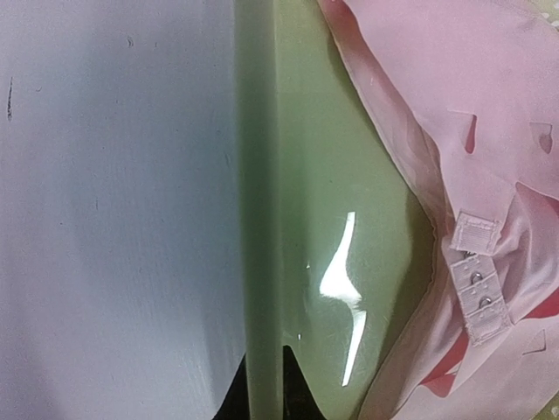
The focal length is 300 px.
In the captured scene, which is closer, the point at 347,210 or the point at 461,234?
the point at 461,234

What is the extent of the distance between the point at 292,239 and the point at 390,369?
0.08 metres

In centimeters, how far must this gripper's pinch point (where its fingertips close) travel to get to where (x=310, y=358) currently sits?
4.2

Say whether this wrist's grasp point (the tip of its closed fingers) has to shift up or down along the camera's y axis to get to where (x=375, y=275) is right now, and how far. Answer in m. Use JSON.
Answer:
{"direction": "up", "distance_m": 0.023}

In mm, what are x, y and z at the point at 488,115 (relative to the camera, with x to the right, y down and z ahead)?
(93, -39, 102)

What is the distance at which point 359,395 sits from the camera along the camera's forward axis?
0.418 ft

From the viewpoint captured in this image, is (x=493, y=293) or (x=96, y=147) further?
(x=96, y=147)

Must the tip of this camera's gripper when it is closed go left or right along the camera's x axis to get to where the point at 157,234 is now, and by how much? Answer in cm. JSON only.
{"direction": "left", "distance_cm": 4.9}

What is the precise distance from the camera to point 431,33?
9.9 cm

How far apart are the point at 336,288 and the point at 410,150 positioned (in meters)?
0.07

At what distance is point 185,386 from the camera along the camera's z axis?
12.8 centimetres

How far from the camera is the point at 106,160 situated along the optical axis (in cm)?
12.0

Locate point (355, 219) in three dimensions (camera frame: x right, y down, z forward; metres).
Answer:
(0.034, 0.006, 0.121)

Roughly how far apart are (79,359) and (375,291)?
15.9 centimetres

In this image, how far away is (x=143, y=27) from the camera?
116 millimetres

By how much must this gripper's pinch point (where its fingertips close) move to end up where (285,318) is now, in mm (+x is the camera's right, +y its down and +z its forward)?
(7, -3, 33)

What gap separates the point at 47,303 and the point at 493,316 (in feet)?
0.70

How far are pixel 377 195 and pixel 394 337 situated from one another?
67 millimetres

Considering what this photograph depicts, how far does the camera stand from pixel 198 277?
0.12 meters

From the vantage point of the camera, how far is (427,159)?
4.14 inches

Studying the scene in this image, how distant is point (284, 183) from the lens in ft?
0.40

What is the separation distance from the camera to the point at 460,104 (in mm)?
102

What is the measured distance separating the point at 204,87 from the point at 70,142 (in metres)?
0.07

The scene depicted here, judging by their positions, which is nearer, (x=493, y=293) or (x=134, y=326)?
(x=493, y=293)

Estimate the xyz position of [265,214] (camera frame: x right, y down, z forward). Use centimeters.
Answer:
(-0.3, 0.4, 12.3)
